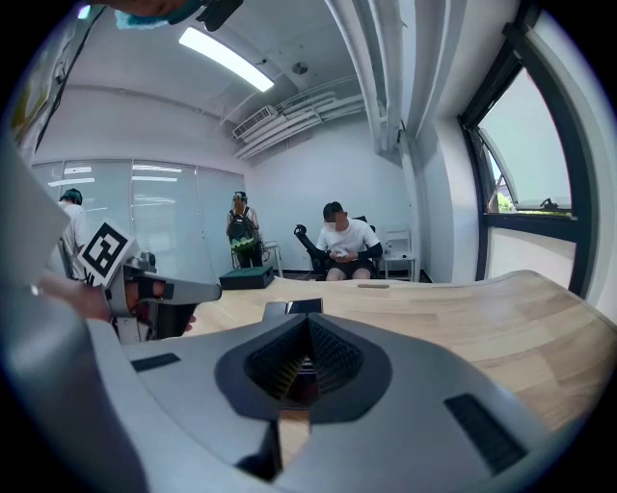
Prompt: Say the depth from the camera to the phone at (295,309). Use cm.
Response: 26.1 cm.

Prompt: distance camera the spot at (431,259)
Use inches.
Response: 60.8 in.

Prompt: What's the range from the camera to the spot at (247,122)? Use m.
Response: 2.011 m.

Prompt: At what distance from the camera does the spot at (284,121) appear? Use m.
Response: 2.046 m.

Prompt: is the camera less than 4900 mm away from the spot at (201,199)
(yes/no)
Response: Yes.

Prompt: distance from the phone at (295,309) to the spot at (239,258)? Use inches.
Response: 72.4 in.

